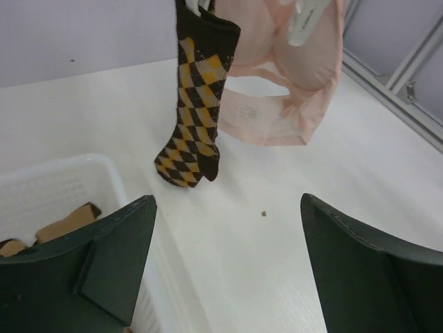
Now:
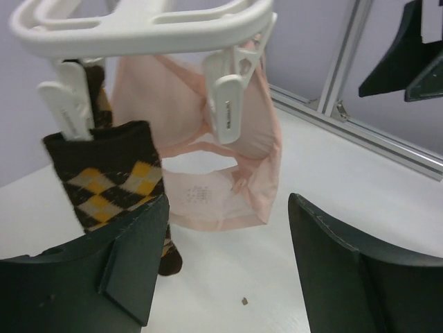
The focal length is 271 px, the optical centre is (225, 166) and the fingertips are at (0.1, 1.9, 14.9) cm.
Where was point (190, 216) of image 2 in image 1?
[240, 129]
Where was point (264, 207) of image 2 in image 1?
[309, 130]
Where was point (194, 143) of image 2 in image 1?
[256, 68]
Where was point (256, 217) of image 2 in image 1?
[299, 138]
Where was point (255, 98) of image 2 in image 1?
[331, 35]
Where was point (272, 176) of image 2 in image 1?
[322, 104]
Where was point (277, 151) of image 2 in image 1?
[333, 84]
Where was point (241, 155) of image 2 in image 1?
[297, 85]
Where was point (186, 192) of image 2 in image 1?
[239, 109]
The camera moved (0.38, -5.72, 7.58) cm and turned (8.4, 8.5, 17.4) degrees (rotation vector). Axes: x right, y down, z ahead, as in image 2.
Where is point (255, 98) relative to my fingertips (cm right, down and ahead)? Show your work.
Match in image 1: (331, 35)
Lens distortion: small
Without the rotation = (331, 35) rotated by (-8.4, -8.5, -17.4) degrees = (249, 67)
Disparity in y = 67 - 98 = -31 px
Pixels from centre = 67 - 166 = -99 px
Depth = (focal length * move down - pixels from centre * move ahead) / disparity = (271 * (-5.72) - (-99) * 7.58) / (-31) = (-1550.12 - (-750.42)) / (-31) = -799.7 / (-31) = 25.8 cm
Right of the camera = (x - centre x) * depth / focal length = (255 - 225) * 25.8 / 271 = 2.9 cm
Down from the camera = (y - centre y) * depth / focal length = (98 - 166) * 25.8 / 271 = -6.5 cm
Offset = (right, down, depth) - fingertips = (2.9, -6.5, 25.8) - (0.1, 1.9, 14.9) = (2.8, -8.4, 10.9) cm
Would the fingertips close on that exact spot? no
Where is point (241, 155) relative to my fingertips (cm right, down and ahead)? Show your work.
Match in image 1: (297, 85)
Lens distortion: small
Without the rotation = (297, 85) rotated by (-8.4, -8.5, -17.4) degrees = (234, 117)
Disparity in y = 117 - 155 = -38 px
Pixels from centre = 117 - 166 = -49 px
Depth = (focal length * move down - pixels from centre * move ahead) / disparity = (271 * (-5.72) - (-49) * 7.58) / (-38) = (-1550.12 - (-371.42)) / (-38) = -1178.7 / (-38) = 31.0 cm
Right of the camera ≈ 1.9 cm
Down from the camera ≈ -1.4 cm
Offset = (right, down, depth) - fingertips = (1.9, -1.4, 31.0) - (0.1, 1.9, 14.9) = (1.8, -3.3, 16.1) cm
Would the fingertips close on that exact spot? no
